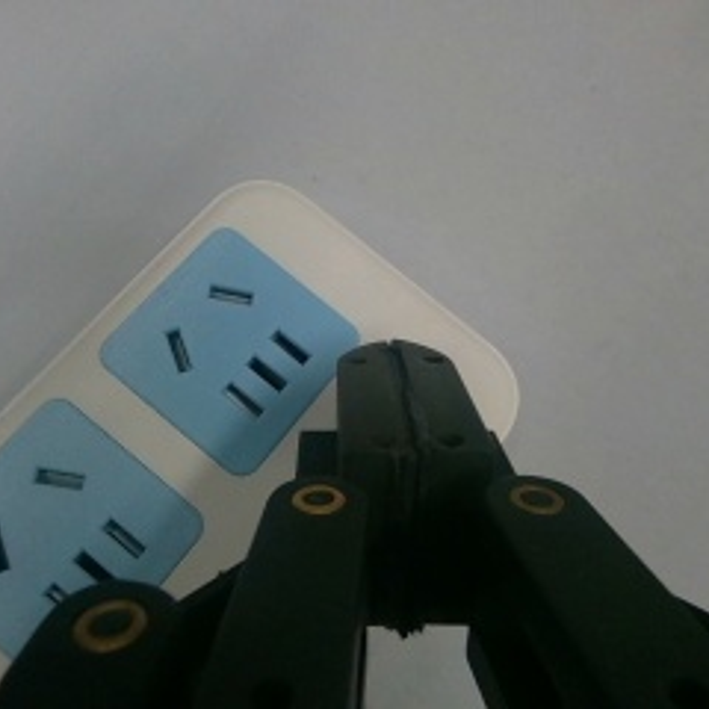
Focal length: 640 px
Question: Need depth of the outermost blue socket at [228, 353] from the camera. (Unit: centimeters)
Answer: About 11.4 cm.

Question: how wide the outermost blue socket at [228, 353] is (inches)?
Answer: 1.3 in or so.

